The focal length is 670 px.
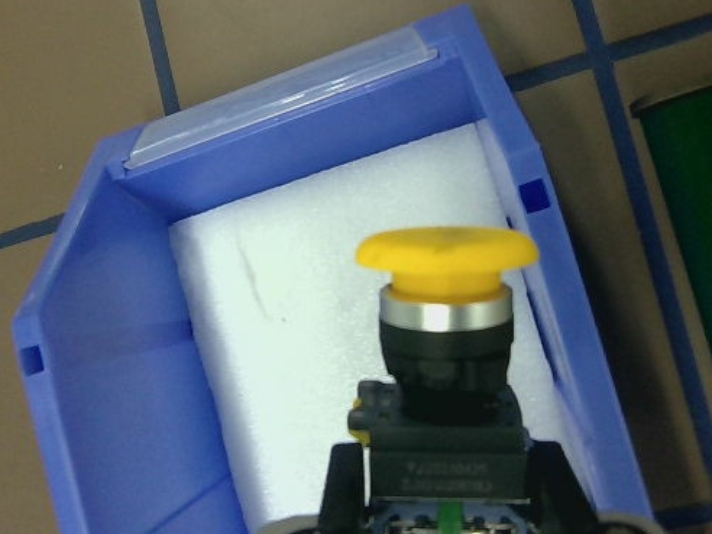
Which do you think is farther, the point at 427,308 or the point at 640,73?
the point at 640,73

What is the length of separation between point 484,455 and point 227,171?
0.757 ft

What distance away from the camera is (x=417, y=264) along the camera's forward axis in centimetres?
14.2

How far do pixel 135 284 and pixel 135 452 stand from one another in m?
0.08

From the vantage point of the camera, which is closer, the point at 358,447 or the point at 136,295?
the point at 358,447

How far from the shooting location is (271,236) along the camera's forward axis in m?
0.35

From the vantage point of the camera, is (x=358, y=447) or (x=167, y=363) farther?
(x=167, y=363)

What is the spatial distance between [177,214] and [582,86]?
22.4 centimetres

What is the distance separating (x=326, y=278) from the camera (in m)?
0.34

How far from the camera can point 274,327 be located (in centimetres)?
34.5

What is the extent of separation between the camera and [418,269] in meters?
0.14

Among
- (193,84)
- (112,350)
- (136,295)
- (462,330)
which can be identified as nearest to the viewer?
(462,330)

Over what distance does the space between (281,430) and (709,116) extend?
24.3 cm

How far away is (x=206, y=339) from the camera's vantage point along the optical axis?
0.35 metres

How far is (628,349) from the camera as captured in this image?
0.34 metres

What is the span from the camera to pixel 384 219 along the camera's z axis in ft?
1.10

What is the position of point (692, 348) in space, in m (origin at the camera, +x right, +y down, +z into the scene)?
(0.170, 0.041, 0.332)

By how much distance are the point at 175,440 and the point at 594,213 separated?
234mm

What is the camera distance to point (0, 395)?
412mm

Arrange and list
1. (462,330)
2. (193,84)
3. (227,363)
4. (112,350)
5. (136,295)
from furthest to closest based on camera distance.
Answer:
(193,84)
(227,363)
(136,295)
(112,350)
(462,330)

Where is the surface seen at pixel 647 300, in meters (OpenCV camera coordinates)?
(0.149, 0.017, 0.336)

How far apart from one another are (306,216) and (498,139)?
14.0 cm

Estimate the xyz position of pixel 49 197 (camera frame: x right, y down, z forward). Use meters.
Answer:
(-0.181, -0.042, 0.408)
